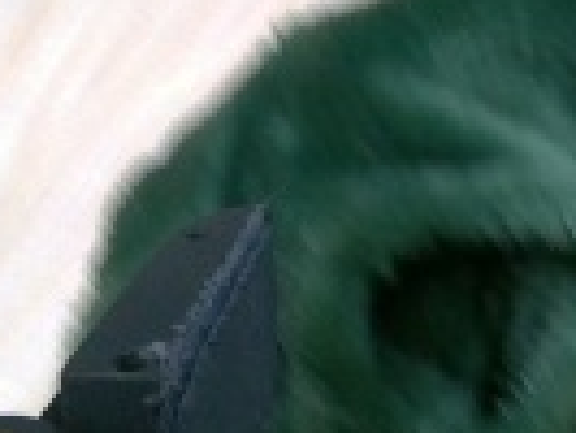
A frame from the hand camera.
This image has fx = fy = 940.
(1) Depth-wise, the surface at (513, 300) or the surface at (249, 227): which comes first?
Solution: The nearer one is the surface at (249, 227).
(2) Tell me how far into the scene the surface at (227, 352) sits, measured from the camera.
Solution: Depth: 0.086 m.
(3) In terms of distance from the camera, does the surface at (426, 430) exceed the surface at (218, 84)? Answer yes or no.
Solution: no
(4) Given the surface at (508, 370) and the surface at (84, 300), return the one farther from the camera.
Solution: The farther one is the surface at (84, 300).
(5) Can you measure the surface at (227, 352) to the surface at (249, 227)?
Solution: That's roughly 0.016 m.
(6) In three-dimensional space, how far apart are the surface at (84, 300) and the surface at (426, 430)?
Solution: Best guess: 0.110 m.
